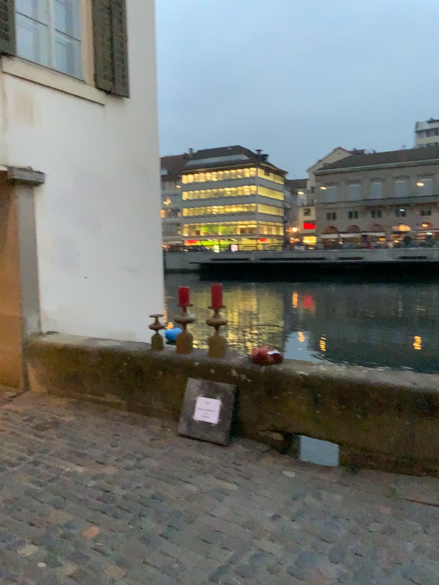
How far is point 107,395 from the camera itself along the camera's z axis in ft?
14.7

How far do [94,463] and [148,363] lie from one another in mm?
1132

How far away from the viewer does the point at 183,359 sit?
413cm

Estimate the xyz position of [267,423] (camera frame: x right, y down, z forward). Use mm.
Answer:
(372, 1040, 3680)

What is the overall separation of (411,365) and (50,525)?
256 cm

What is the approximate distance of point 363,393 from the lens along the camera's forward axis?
3.29 m

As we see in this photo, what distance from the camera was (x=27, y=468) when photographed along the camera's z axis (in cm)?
320

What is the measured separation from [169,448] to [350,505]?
1.40m

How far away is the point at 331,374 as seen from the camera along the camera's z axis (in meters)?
3.49

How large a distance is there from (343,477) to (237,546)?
106 centimetres

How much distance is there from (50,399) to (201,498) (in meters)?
2.36

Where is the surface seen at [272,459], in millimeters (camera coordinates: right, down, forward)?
(380, 1231, 3436)

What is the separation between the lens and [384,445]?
325 centimetres

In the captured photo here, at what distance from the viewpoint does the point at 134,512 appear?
266 cm

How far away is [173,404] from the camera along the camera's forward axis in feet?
13.5

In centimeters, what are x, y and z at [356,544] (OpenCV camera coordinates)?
(67, 126, 236)

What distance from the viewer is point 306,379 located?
351 cm
